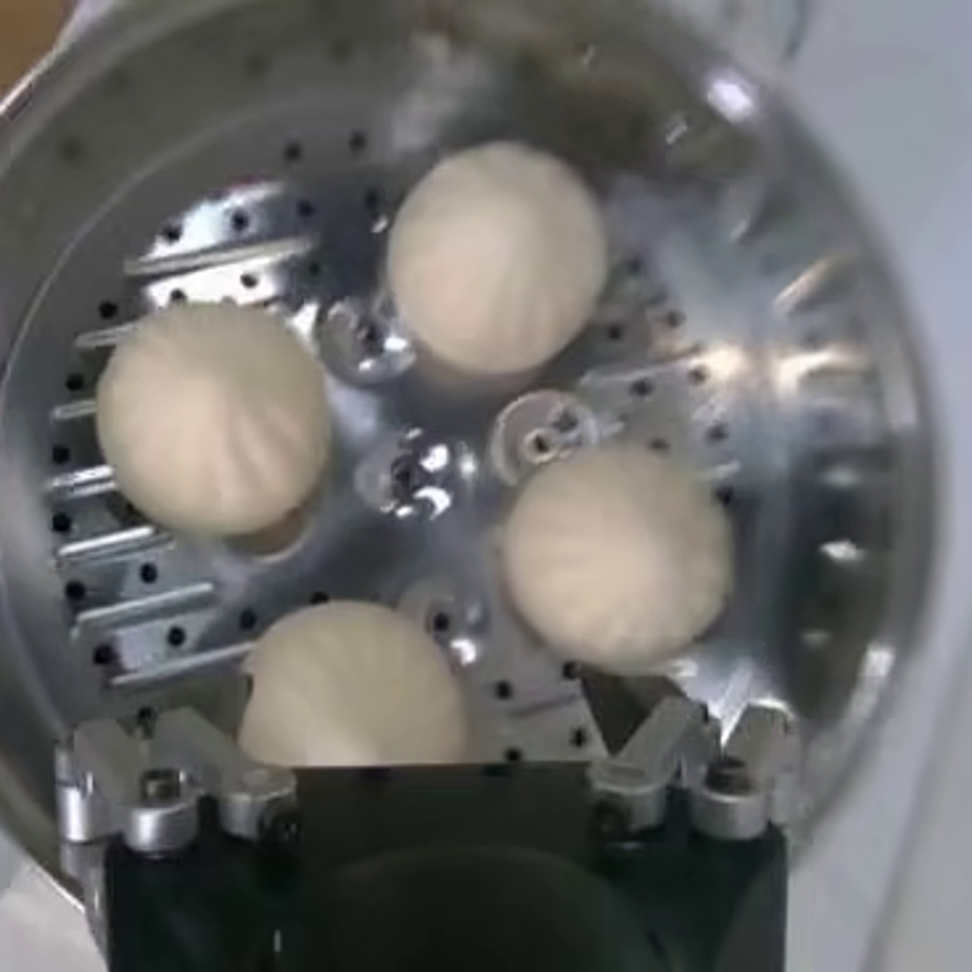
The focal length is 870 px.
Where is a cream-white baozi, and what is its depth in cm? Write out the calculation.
Pixel: (500, 241)
Edges: (497, 143), (497, 376)
Apparent size = 376 - 143 = 233 px
Actual size: about 7.5 cm
Distance = focal length * actual size / apparent size = 870 * 7.5 / 233 = 28.0 cm
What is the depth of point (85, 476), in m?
0.296
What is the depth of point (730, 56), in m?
0.265
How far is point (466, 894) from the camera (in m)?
0.126
